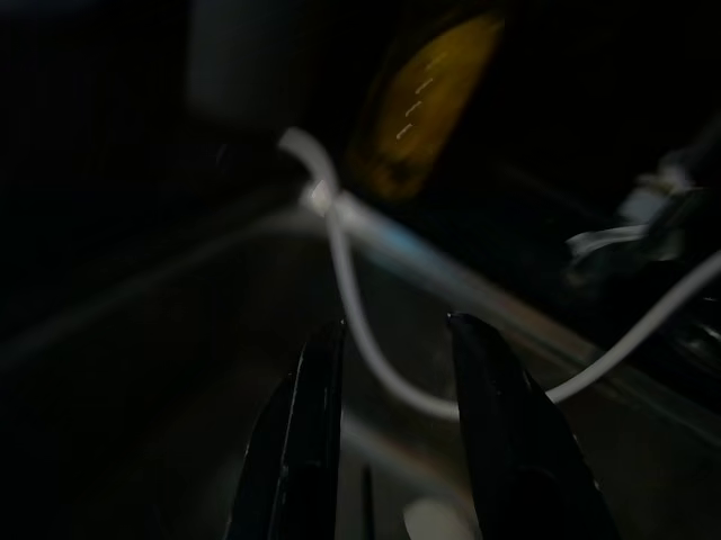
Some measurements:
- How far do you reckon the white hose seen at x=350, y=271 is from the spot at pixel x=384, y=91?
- Roughly 16.0 cm
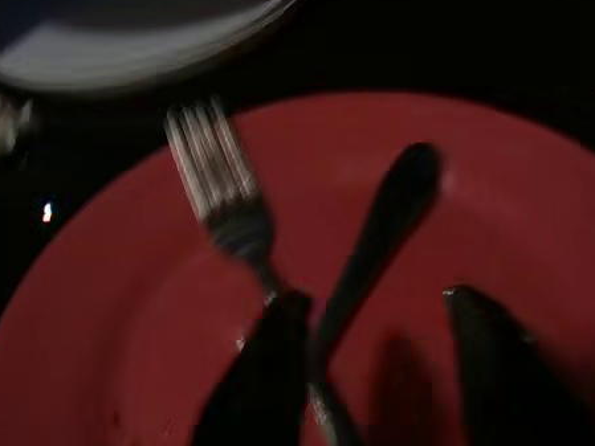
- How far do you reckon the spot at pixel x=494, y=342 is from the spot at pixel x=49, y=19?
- Roughly 36.4 cm
